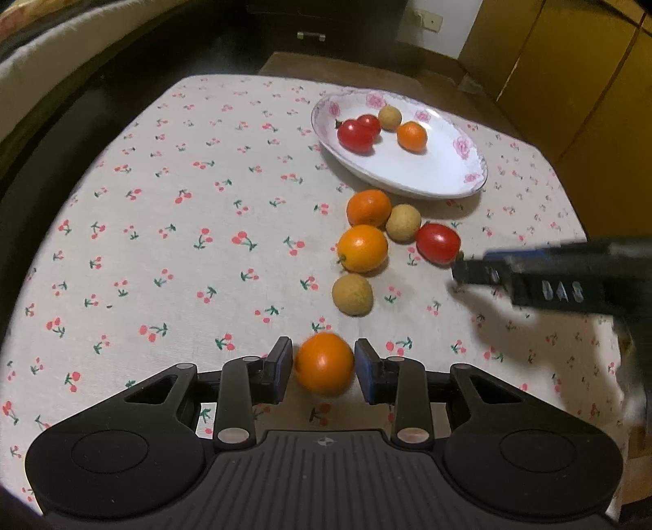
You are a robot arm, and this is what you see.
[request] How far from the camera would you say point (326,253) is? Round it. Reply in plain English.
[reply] That's 22 centimetres.
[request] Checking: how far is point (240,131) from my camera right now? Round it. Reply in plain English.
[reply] About 28 centimetres from the camera.
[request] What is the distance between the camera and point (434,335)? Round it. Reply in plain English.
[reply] Approximately 21 centimetres.
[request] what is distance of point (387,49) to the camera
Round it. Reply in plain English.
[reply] I'd estimate 83 centimetres.
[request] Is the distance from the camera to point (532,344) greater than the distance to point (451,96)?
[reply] nope
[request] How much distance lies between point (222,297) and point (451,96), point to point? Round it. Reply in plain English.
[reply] About 136 centimetres, straight-line.
